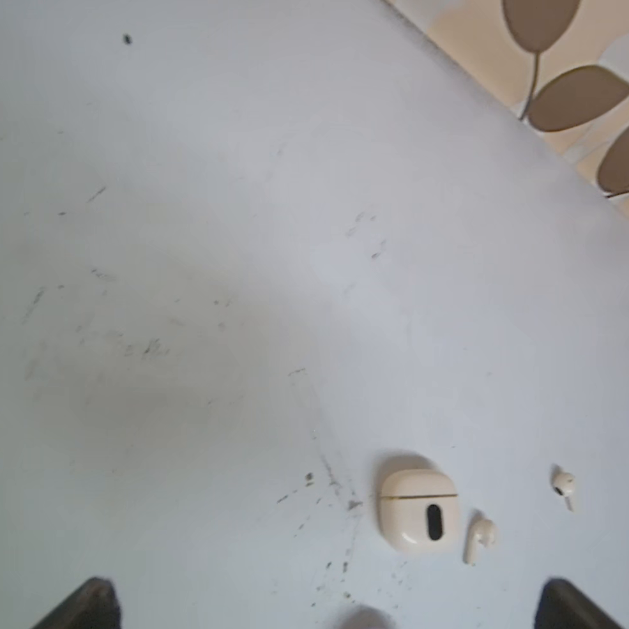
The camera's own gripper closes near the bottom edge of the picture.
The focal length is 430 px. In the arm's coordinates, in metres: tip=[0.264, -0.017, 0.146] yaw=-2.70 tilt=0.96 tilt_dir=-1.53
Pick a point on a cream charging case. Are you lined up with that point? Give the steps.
Cream charging case: at (421, 514)
Spot straight below the gripper: (186, 575)
Offset right in the image ≈ 0.125 m
Offset up in the image ≈ 0.027 m
Image right, in the arm's axes = (cos(yaw), sin(yaw)) = (cos(-2.70), sin(-2.70)) = (-0.904, -0.427)
Image up, in the arm's axes = (-sin(yaw), cos(yaw)) = (0.427, -0.904)
Move = offset right × image right + offset up × image up = 0.125 × (-0.904, -0.427) + 0.027 × (0.427, -0.904) = (-0.101, -0.078) m
New position = tip + move = (0.264, -0.017) + (-0.101, -0.078) = (0.163, -0.095) m
Length of the move = √((-0.101)² + (-0.078)²) = 0.128 m
Lined up (within 0.02 m)? 0.128 ≥ 0.02, so no
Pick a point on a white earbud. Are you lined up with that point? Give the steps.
White earbud: at (481, 532)
Spot straight below the gripper: (186, 575)
Offset right in the image ≈ 0.188 m
Offset up in the image ≈ 0.018 m
Image right, in the arm's axes = (cos(yaw), sin(yaw)) = (cos(-2.70), sin(-2.70)) = (-0.904, -0.427)
Image up, in the arm's axes = (-sin(yaw), cos(yaw)) = (0.427, -0.904)
Move = offset right × image right + offset up × image up = 0.188 × (-0.904, -0.427) + 0.018 × (0.427, -0.904) = (-0.162, -0.097) m
New position = tip + move = (0.264, -0.017) + (-0.162, -0.097) = (0.102, -0.114) m
Length of the move = √((-0.162)² + (-0.097)²) = 0.189 m
Lined up (within 0.02 m)? 0.189 ≥ 0.02, so no
